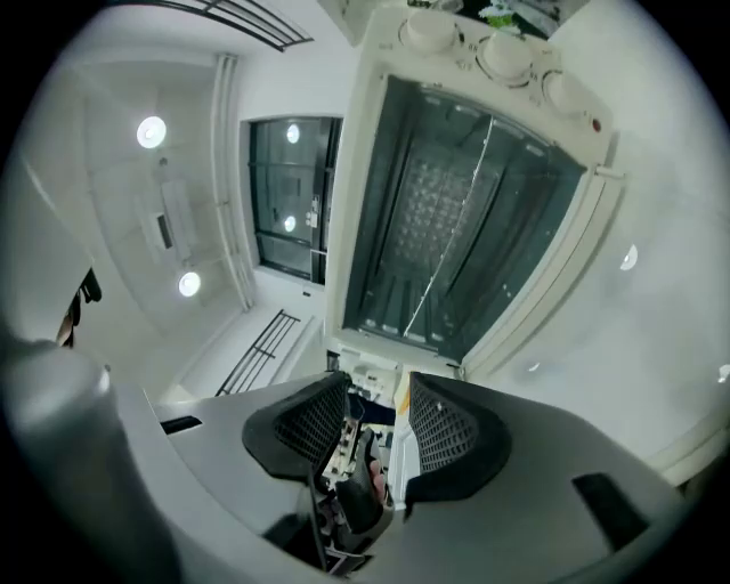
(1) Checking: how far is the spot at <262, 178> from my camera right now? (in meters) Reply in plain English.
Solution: Along the camera's viewing axis, the spot at <262, 178> is 3.006 m out.
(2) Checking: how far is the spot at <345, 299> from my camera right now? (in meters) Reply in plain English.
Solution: Along the camera's viewing axis, the spot at <345, 299> is 0.227 m out.
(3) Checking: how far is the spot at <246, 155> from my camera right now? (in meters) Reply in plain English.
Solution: Along the camera's viewing axis, the spot at <246, 155> is 2.579 m out.
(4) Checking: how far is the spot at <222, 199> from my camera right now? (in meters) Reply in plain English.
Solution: Along the camera's viewing axis, the spot at <222, 199> is 2.719 m out.
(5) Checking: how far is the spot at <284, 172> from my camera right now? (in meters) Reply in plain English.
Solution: Along the camera's viewing axis, the spot at <284, 172> is 2.868 m out.
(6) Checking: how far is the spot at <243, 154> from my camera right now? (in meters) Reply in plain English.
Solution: Along the camera's viewing axis, the spot at <243, 154> is 2.490 m out.
